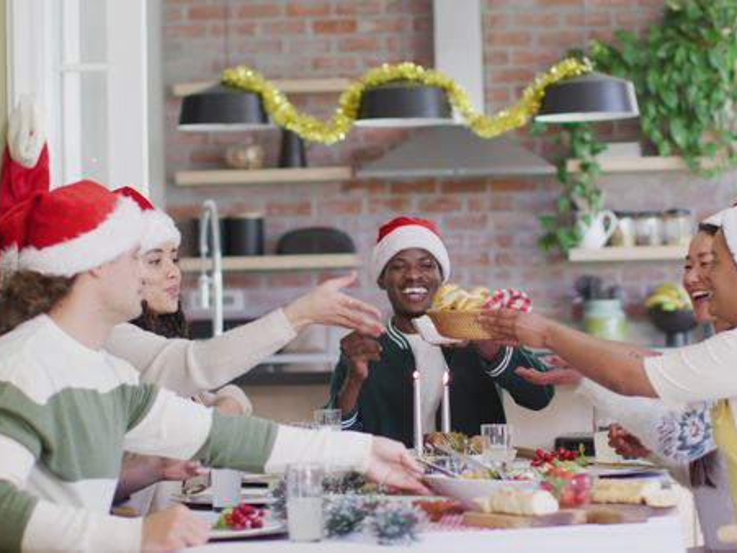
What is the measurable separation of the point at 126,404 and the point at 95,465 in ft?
0.46

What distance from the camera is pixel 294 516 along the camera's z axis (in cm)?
248

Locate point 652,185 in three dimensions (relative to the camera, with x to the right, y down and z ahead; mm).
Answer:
(1381, -441, 7680)

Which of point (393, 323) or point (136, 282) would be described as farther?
point (393, 323)

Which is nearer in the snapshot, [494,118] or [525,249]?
[494,118]

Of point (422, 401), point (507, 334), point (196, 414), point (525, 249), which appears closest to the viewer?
point (196, 414)

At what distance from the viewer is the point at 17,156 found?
14.8 feet

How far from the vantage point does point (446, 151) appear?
24.1ft

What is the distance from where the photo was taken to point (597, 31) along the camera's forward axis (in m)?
7.60

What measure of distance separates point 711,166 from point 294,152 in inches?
78.0

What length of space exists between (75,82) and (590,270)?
361cm

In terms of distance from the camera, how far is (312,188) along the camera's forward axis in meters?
7.81

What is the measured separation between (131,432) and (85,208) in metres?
0.37

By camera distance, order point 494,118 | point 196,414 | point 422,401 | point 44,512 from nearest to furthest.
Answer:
point 44,512, point 196,414, point 422,401, point 494,118

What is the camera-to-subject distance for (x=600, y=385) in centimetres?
330

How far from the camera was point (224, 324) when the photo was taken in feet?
24.6

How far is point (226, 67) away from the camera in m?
7.77

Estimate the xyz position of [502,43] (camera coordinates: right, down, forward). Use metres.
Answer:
(0.65, -1.13, 7.66)

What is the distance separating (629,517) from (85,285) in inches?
37.7

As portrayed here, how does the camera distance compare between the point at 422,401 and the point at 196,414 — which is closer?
the point at 196,414

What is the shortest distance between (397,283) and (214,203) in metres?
3.66

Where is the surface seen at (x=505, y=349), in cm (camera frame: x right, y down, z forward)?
(35, 18, 399)

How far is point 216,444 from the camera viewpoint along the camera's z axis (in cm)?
266
